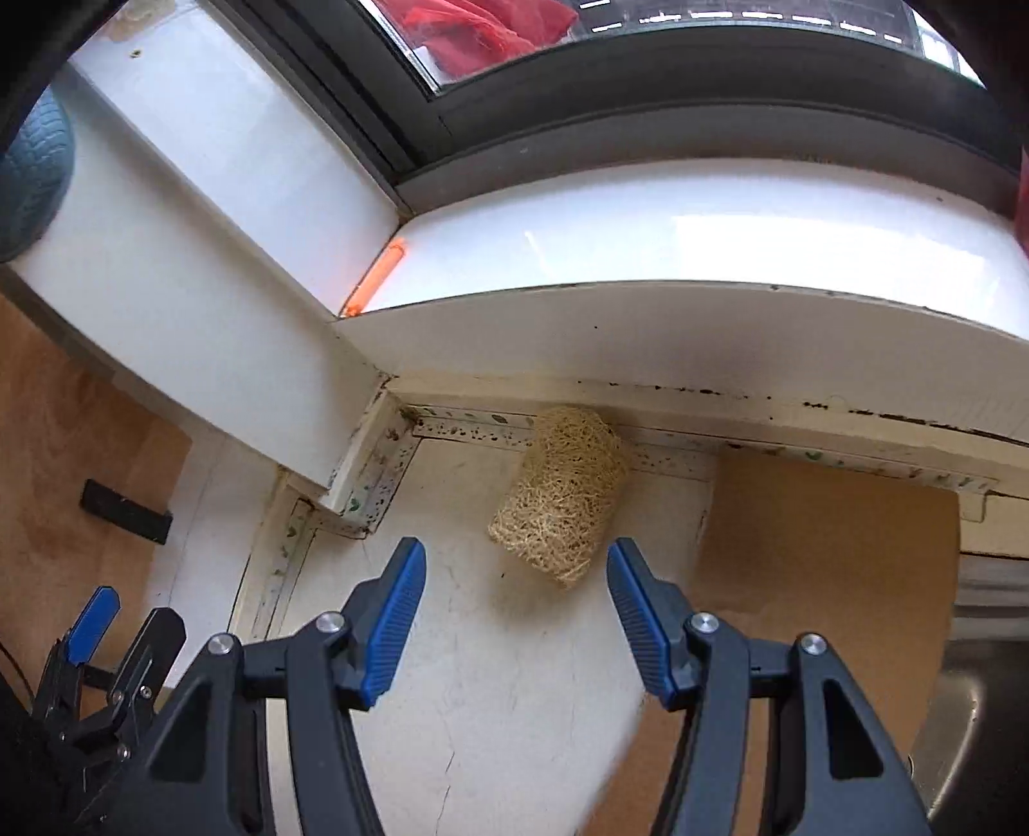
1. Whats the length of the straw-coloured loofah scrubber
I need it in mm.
85 millimetres
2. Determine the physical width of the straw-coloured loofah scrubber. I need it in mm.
54 millimetres
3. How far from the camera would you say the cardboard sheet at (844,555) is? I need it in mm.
136 millimetres
